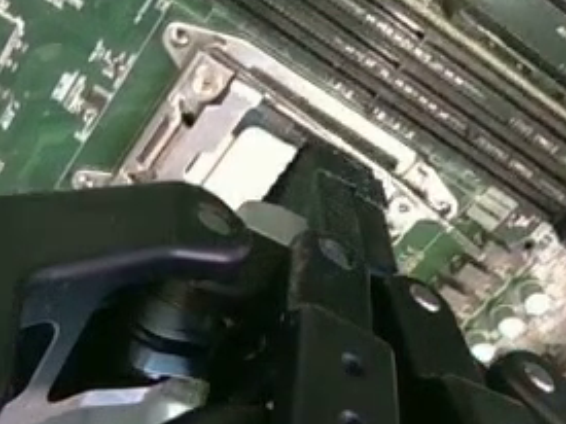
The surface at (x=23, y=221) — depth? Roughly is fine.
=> The camera is 0.09 m from the surface at (x=23, y=221).
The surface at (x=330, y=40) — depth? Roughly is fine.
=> The camera is 0.23 m from the surface at (x=330, y=40).
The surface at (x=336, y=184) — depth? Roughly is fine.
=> The camera is 0.15 m from the surface at (x=336, y=184).
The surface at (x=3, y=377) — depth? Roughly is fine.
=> The camera is 0.07 m from the surface at (x=3, y=377).
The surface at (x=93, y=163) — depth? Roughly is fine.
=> The camera is 0.25 m from the surface at (x=93, y=163).
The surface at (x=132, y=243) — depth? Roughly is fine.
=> The camera is 0.10 m from the surface at (x=132, y=243).
